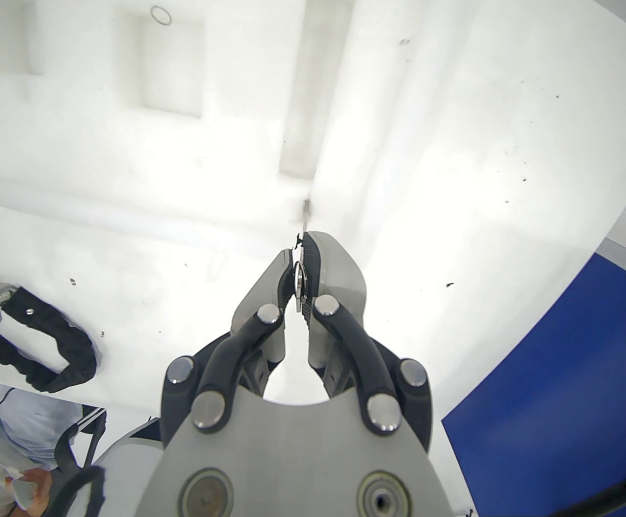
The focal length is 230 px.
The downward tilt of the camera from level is 58 deg.
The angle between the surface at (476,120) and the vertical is 90 deg.
